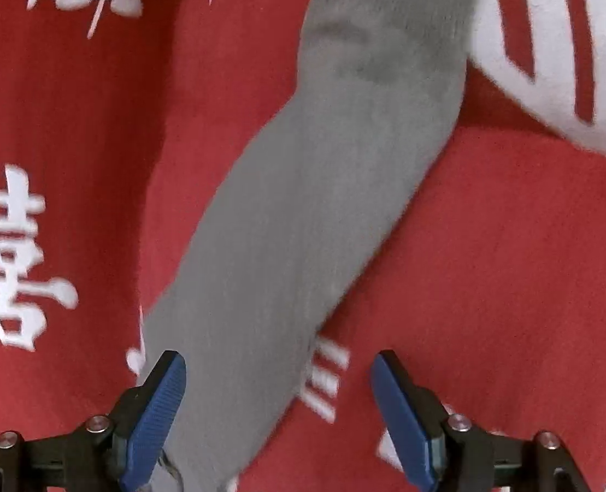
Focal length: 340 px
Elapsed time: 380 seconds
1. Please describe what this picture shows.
A long grey piece of fabric lies across a red cloth with white characters and patterns, with two blue-padded gripper fingers at the bottom of the view.
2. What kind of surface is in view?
A red cloth with white markings
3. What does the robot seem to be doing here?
Possibly handling a piece of fabric
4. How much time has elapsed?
The elapsed time is 380 seconds.
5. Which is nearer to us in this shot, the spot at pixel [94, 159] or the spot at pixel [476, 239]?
spot at pixel [476, 239]
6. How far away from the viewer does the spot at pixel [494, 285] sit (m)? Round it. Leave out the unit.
0.08
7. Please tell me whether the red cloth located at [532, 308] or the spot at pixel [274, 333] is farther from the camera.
spot at pixel [274, 333]
